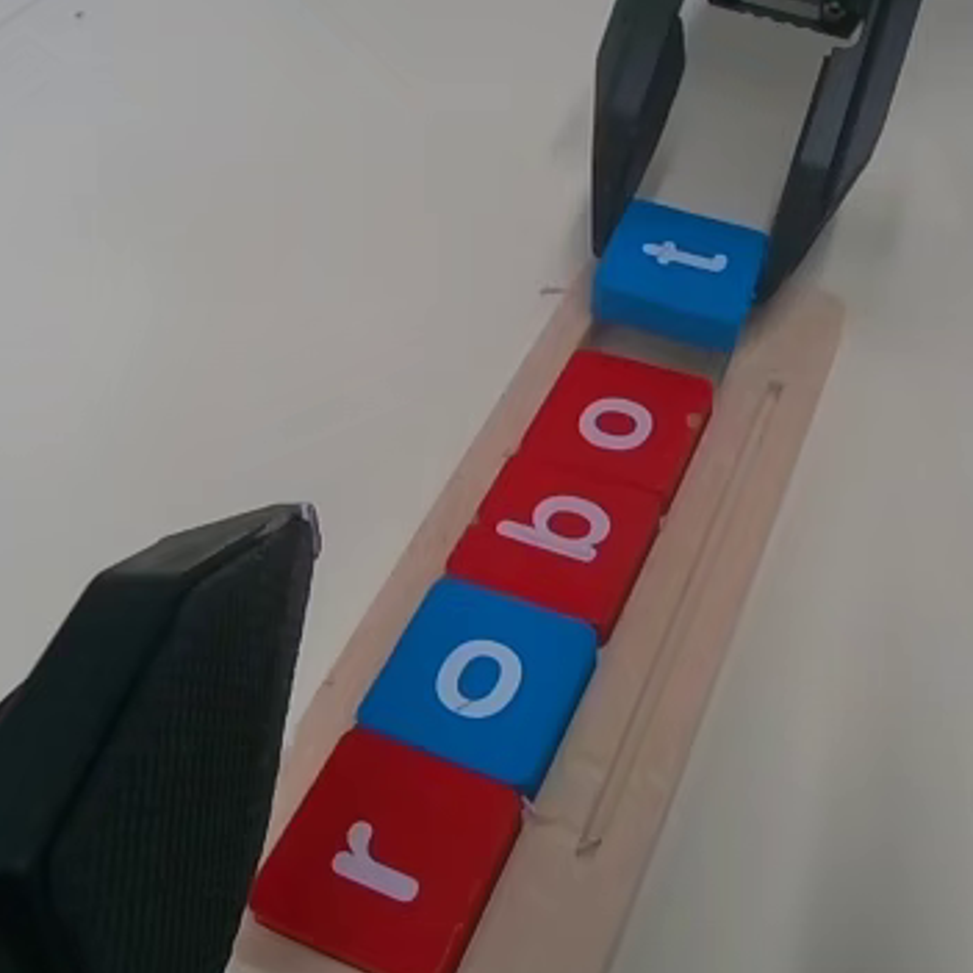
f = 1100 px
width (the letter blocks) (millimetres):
30
